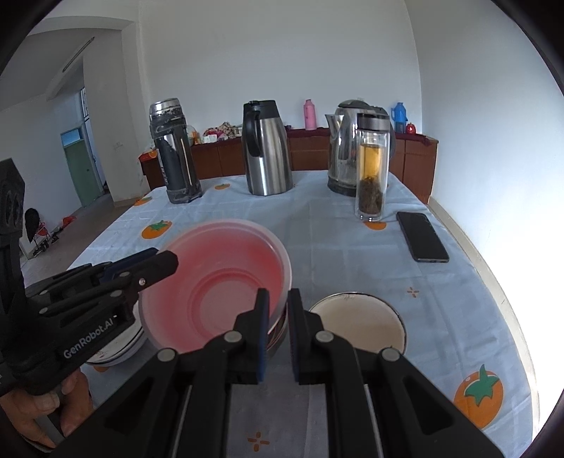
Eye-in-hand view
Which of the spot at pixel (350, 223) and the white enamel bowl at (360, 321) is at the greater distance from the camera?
spot at pixel (350, 223)
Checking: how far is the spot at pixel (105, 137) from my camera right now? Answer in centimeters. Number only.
257.9
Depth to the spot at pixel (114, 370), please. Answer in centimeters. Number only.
19.0
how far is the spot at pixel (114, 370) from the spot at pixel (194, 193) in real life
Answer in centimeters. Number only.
54.1
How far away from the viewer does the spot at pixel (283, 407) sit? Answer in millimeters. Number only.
164
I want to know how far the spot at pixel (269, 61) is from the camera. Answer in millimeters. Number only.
1835
